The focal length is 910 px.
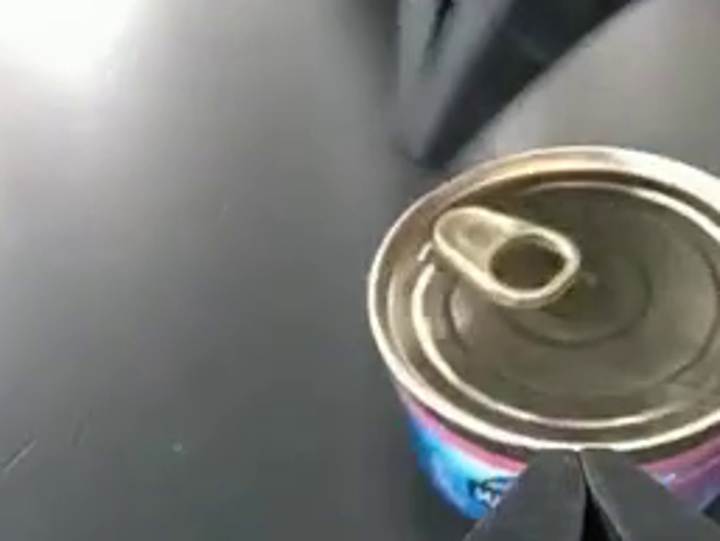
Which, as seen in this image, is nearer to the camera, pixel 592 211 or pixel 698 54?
pixel 592 211

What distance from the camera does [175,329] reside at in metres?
0.247

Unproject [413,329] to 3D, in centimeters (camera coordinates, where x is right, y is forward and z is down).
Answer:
(1.0, 16.9, 1.1)

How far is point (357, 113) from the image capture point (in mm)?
309

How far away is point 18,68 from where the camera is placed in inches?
14.19

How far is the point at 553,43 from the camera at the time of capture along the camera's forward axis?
0.201 m

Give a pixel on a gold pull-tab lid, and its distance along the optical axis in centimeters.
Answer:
(581, 301), 16.8 centimeters

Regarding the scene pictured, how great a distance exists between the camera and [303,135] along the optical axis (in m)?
0.304

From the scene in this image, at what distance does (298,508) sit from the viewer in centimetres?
19.9

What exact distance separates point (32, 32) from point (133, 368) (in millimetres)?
195

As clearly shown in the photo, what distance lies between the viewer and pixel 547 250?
17.6 cm

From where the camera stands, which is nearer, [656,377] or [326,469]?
[656,377]

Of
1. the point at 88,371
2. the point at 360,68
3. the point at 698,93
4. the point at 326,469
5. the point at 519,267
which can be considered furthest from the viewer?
the point at 360,68

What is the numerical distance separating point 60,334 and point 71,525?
2.43 inches

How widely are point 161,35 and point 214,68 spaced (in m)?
0.037

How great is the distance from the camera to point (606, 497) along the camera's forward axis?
8.5 centimetres

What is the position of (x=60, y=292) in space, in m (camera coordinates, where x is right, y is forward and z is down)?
(-0.080, 0.264, 0.007)

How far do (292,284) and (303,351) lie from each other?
0.026 metres
